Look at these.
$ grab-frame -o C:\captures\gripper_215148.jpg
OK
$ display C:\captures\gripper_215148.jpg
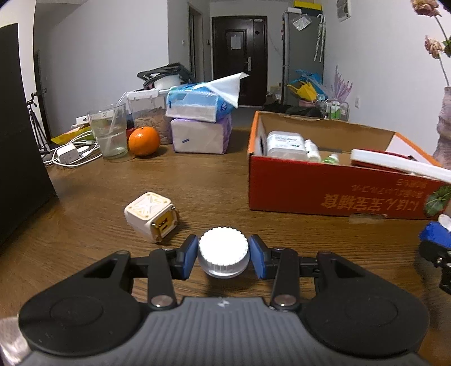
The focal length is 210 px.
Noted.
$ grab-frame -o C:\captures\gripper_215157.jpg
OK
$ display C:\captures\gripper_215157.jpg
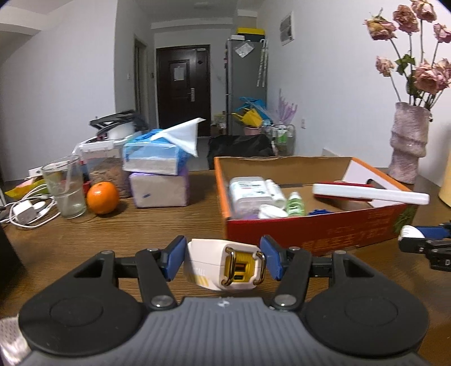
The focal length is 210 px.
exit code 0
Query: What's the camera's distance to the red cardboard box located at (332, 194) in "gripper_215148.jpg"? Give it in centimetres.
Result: Maybe 21.5 centimetres.
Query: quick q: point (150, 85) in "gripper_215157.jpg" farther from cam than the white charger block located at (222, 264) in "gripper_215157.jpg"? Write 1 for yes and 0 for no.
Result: 1
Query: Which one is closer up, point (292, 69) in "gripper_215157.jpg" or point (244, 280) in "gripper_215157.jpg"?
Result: It looks like point (244, 280) in "gripper_215157.jpg" is nearer.
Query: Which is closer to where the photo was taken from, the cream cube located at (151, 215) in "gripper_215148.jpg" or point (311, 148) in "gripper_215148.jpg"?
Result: It looks like the cream cube located at (151, 215) in "gripper_215148.jpg" is nearer.
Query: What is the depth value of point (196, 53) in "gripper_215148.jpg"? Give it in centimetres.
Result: Roughly 327.8 centimetres from the viewpoint.
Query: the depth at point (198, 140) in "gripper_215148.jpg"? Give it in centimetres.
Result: 38.2 centimetres, roughly.
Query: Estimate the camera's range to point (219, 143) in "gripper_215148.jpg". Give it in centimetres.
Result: It's roughly 38.0 centimetres from the lens.
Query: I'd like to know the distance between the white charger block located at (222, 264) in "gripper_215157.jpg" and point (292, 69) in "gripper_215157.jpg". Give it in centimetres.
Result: About 220.8 centimetres, straight-line.
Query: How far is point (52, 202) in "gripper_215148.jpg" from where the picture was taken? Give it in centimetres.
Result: 26.7 centimetres.
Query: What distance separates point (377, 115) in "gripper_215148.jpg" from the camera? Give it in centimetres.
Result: Point (377, 115) in "gripper_215148.jpg" sits about 114.7 centimetres away.
